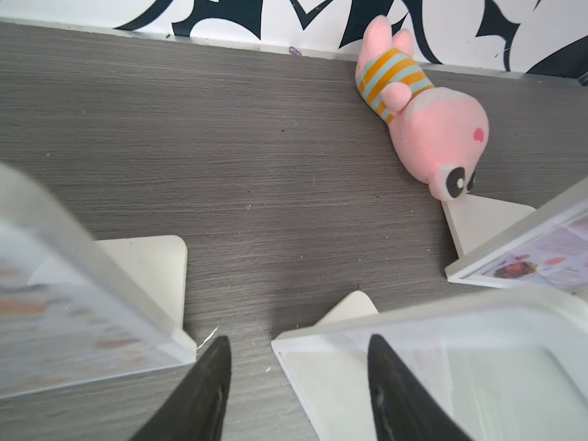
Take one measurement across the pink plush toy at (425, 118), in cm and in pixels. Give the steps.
Physical span ≈ 18.1 cm
Edge pixels: (360, 51), (474, 169)
Span in the image = √((474 - 360)² + (169 - 51)²) = 164 px
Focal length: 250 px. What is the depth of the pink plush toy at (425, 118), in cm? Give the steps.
Depth = focal length · physical span / span in the image = 250 · 18.1 / 164 = 27.6 cm
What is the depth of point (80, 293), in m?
0.076
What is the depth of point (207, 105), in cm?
30.2
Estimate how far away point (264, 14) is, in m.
0.342
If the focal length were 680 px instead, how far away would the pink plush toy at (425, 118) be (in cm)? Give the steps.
Depth = focal length · physical span / span in the image = 680 · 18.1 / 164 = 75.0 cm
